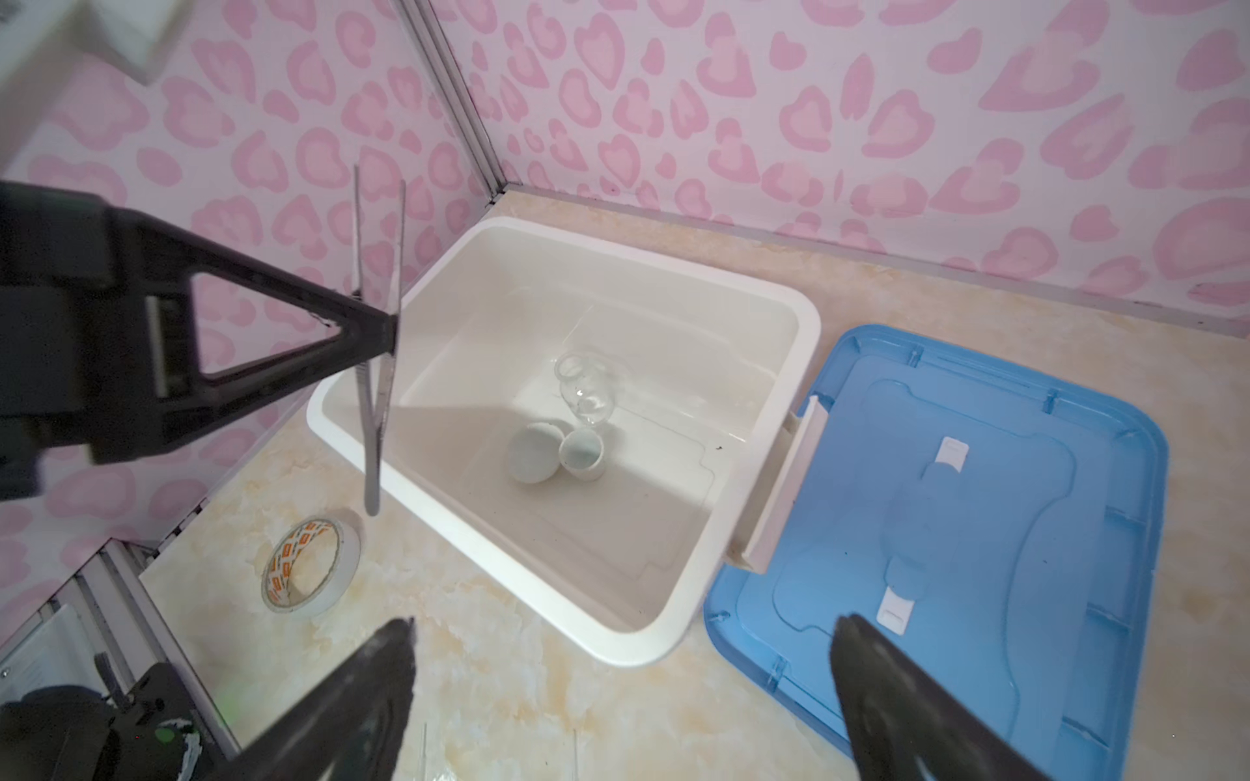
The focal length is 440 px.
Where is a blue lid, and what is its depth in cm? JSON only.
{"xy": [1013, 543], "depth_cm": 33.0}
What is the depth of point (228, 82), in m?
0.508
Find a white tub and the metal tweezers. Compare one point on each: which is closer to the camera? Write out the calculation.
White tub: pixel (609, 551), depth ≈ 39.8 cm
Metal tweezers: pixel (371, 418), depth ≈ 19.4 cm
Depths: 19.4 < 39.8
Closer to the camera: metal tweezers
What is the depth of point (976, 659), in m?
0.300
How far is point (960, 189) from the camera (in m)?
0.444
